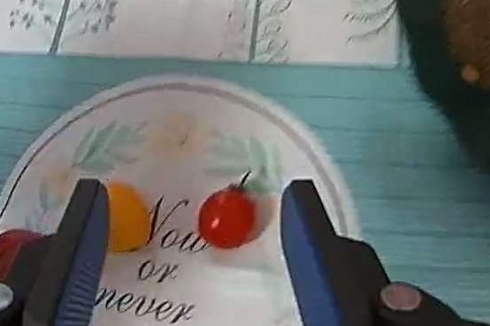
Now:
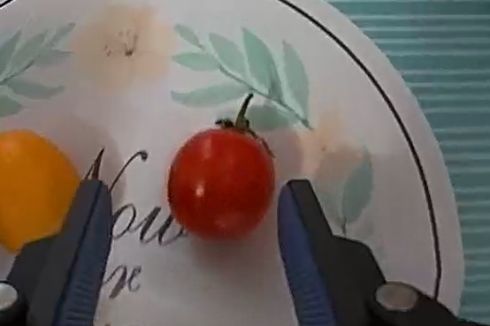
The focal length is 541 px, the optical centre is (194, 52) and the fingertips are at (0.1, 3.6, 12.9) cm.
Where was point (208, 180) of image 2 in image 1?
[220, 218]
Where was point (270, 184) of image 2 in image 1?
[254, 223]
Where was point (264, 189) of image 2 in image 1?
[251, 225]
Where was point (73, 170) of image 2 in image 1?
[145, 208]
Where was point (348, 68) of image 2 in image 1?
[310, 163]
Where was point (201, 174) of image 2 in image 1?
[216, 214]
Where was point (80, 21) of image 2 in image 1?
[153, 120]
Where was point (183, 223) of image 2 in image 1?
[205, 241]
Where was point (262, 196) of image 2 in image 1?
[249, 229]
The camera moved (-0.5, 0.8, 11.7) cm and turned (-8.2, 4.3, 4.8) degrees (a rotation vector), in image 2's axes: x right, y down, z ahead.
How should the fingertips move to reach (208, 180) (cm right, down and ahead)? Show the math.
In image 1: (220, 218)
Lens distortion: too large to triangulate
Depth by eye ≈ 12.7 cm
Right of the camera = (x - centre x) · depth / focal length = (208 - 194) · 12.7 / 541 = 0.3 cm
Down from the camera = (y - centre y) · depth / focal length = (180 - 52) · 12.7 / 541 = 3.0 cm
Offset = (right, down, depth) - fingertips = (0.3, 3.0, 12.7) - (0.1, 3.6, 12.9) = (0.2, -0.6, -0.2) cm
Between the fingers? yes
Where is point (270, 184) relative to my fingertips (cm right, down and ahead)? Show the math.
In image 1: (254, 223)
Lens distortion: too large to triangulate
Depth by eye ≈ 13.0 cm
Right of the camera = (x - centre x) · depth / focal length = (270 - 194) · 13.0 / 541 = 1.8 cm
Down from the camera = (y - centre y) · depth / focal length = (184 - 52) · 13.0 / 541 = 3.2 cm
Offset = (right, down, depth) - fingertips = (1.8, 3.2, 13.0) - (0.1, 3.6, 12.9) = (1.7, -0.4, 0.1) cm
Between the fingers? yes
